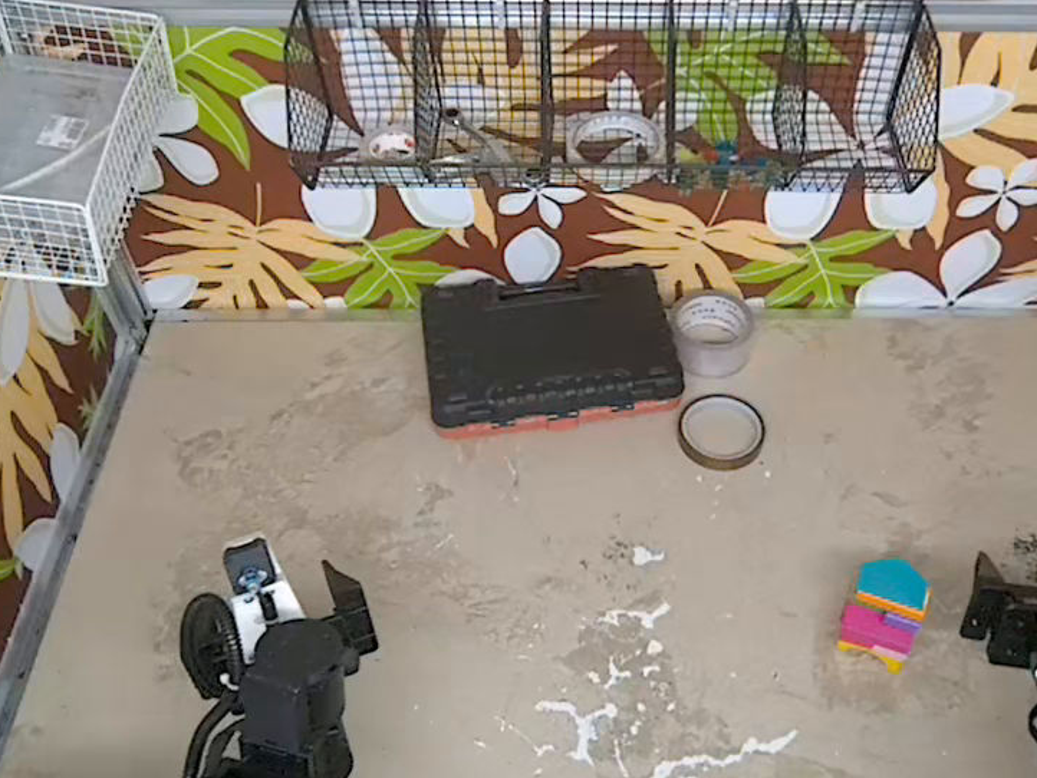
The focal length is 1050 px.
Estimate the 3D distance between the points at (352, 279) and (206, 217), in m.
0.174
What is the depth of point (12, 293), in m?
1.015
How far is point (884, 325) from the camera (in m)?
1.218
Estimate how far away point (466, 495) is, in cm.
107.0
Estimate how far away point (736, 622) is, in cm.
98.7
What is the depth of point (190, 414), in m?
1.155
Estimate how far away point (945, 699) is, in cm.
93.5
